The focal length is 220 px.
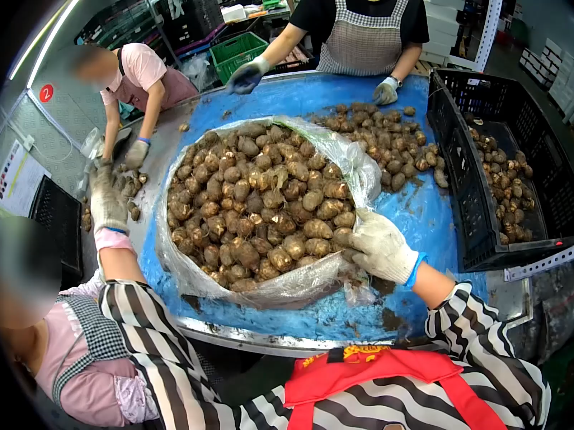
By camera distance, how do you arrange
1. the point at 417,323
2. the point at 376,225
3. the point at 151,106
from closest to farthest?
the point at 376,225 → the point at 417,323 → the point at 151,106

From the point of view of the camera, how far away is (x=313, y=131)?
49.5 centimetres

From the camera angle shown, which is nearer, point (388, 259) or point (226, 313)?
point (388, 259)

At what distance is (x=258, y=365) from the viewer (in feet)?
3.55

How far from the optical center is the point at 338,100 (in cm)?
78.0

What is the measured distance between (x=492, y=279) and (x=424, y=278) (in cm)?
38.0

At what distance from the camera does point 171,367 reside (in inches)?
7.66

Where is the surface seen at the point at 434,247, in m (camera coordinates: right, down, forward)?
(0.391, 0.086, 0.486)

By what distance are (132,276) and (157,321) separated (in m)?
0.08

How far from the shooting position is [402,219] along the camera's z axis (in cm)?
53.7

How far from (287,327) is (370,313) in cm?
20.4

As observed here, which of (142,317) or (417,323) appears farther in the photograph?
(417,323)

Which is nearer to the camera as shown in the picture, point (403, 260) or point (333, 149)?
point (403, 260)

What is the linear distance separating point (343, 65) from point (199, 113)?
2.380ft

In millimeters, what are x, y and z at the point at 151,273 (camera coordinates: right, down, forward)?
(-486, 201, 650)

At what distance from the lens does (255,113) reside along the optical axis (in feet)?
2.83

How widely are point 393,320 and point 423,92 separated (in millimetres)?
911

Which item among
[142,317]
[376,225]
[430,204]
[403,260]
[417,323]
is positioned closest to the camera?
[142,317]

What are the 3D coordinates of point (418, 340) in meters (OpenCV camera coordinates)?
(0.304, 0.303, 0.390)

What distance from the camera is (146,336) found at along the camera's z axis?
8.33 inches

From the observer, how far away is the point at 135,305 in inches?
8.89

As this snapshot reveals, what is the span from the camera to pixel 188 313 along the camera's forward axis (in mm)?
564

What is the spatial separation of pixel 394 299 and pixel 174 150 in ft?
3.40
